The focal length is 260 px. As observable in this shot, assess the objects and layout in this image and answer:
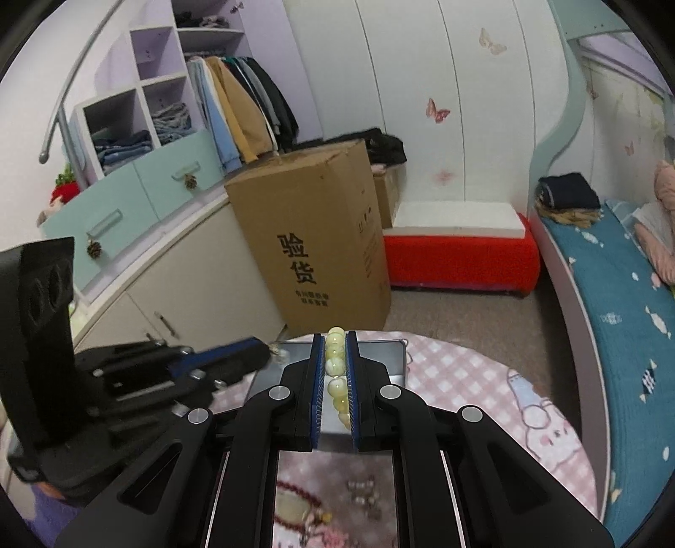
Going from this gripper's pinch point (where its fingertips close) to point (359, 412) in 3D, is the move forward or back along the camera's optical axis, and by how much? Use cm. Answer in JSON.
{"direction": "back", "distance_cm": 5.6}

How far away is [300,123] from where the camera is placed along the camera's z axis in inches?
48.12

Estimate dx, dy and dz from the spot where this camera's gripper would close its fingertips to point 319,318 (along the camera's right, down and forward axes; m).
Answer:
(-0.057, 0.129, 1.013)

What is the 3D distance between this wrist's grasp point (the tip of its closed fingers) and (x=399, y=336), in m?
0.209

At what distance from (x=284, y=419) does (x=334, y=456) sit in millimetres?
203

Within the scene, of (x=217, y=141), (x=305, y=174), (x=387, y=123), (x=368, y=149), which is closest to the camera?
(x=305, y=174)

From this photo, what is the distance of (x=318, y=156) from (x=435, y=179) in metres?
0.798

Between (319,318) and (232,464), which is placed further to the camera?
(319,318)

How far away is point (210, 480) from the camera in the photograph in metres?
0.052

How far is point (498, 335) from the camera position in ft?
3.327

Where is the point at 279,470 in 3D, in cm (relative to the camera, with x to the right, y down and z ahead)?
(-5.5, 19.8, 21.6)

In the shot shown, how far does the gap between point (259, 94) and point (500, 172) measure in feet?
4.191

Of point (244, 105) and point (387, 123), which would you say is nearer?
point (244, 105)

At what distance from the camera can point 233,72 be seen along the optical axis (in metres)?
0.838

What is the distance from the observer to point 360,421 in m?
0.070

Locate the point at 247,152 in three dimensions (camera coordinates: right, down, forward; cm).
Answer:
(-34.1, -51.6, 92.0)

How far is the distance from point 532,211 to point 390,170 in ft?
2.634

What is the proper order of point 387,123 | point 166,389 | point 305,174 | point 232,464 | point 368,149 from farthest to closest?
point 387,123
point 368,149
point 305,174
point 166,389
point 232,464

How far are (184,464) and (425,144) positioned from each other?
1441 millimetres

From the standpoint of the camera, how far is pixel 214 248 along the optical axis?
2.867ft

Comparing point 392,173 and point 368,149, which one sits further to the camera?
point 392,173

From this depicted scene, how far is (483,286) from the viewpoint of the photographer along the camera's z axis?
114.9 cm

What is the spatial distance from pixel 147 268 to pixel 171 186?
329 millimetres

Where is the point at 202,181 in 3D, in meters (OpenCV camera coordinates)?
(-0.513, -0.390, 0.888)

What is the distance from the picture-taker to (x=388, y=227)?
1.210m

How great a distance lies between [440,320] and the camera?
118.9cm

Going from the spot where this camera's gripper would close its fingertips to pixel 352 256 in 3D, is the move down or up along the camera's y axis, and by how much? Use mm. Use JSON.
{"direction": "up", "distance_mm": 117}
